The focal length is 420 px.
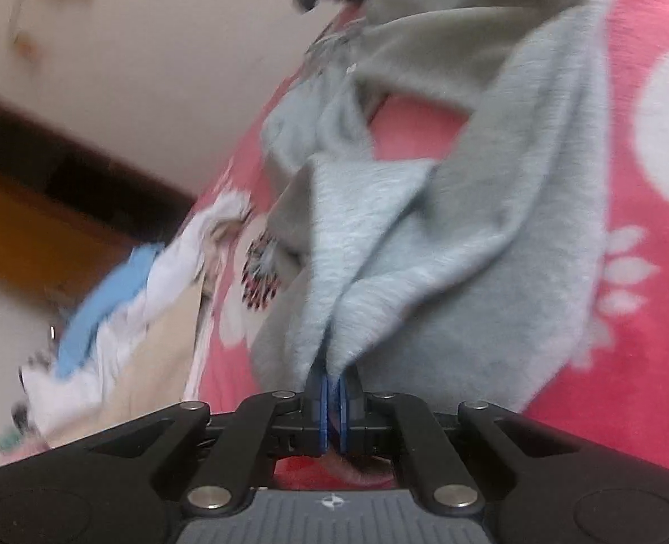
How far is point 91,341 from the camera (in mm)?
567

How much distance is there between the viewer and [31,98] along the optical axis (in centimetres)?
161.8

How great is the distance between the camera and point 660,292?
11.9cm

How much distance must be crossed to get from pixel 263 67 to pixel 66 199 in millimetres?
1719

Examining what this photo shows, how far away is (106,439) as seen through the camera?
71 millimetres

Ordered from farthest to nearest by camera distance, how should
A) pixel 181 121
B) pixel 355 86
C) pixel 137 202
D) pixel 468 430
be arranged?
pixel 137 202, pixel 181 121, pixel 355 86, pixel 468 430

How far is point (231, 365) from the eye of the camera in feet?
1.500

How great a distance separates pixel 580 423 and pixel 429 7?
390mm

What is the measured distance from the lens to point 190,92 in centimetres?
165.8

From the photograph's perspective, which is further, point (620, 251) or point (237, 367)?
point (237, 367)

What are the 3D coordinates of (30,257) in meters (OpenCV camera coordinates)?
(-1.881, -0.092, 2.092)

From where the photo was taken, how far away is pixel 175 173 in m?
2.014

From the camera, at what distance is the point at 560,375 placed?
0.138 meters

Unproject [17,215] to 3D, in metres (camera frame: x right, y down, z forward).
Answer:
(-2.064, -0.369, 2.128)

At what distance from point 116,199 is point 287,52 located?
57.83 inches

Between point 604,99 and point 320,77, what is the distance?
0.500m

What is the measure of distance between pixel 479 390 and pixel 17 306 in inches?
117.85

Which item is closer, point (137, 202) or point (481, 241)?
point (481, 241)

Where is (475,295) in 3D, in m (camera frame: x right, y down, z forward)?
(0.049, 0.008, 0.141)

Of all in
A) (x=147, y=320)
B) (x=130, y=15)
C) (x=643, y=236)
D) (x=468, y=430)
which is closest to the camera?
(x=468, y=430)

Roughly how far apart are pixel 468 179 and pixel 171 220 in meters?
2.439

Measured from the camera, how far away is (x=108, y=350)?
557mm

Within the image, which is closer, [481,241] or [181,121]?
[481,241]
